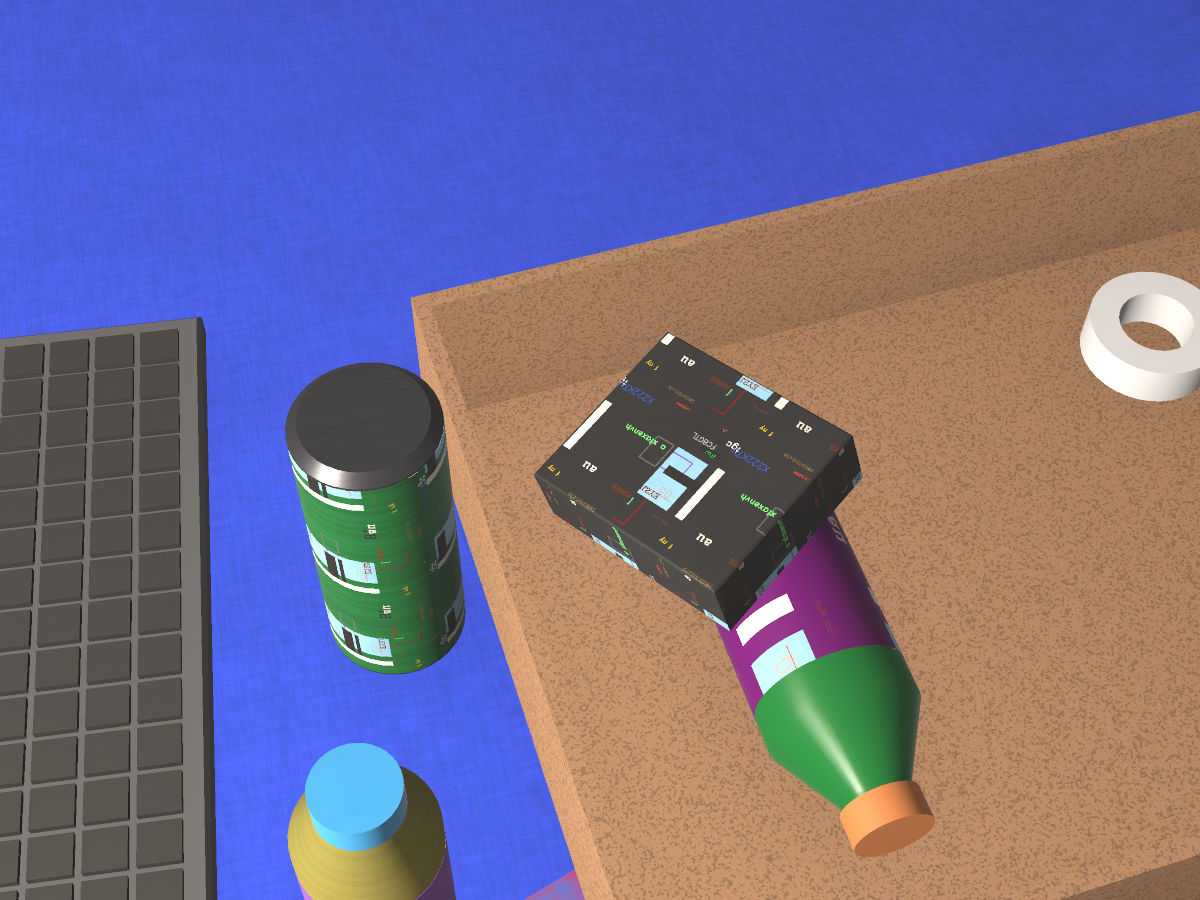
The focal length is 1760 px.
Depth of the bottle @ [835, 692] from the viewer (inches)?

23.9

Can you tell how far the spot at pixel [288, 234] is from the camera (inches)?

32.1

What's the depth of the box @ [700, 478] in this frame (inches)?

24.7

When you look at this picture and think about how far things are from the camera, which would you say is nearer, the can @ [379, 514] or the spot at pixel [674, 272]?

can @ [379, 514]

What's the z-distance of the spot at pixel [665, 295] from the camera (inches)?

28.7

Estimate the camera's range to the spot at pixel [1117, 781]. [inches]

25.6

